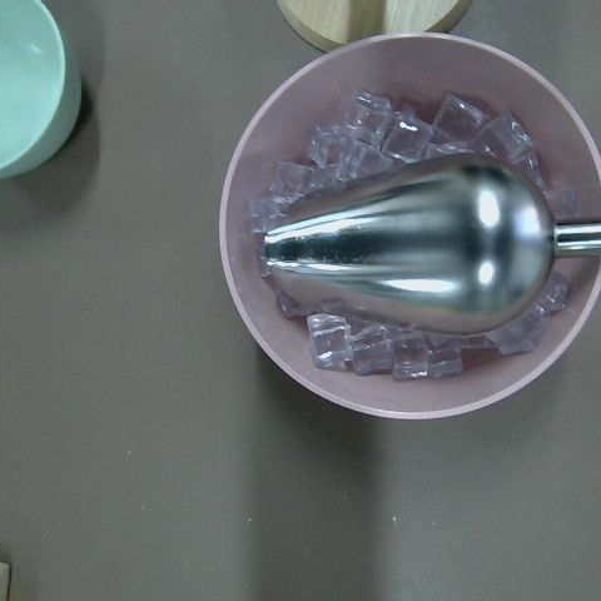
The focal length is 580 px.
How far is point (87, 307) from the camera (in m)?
0.418
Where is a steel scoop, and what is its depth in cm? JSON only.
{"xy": [437, 244], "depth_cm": 28.0}
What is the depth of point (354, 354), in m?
0.337
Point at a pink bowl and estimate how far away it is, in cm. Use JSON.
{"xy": [412, 68], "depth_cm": 32.2}
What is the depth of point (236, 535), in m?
0.395
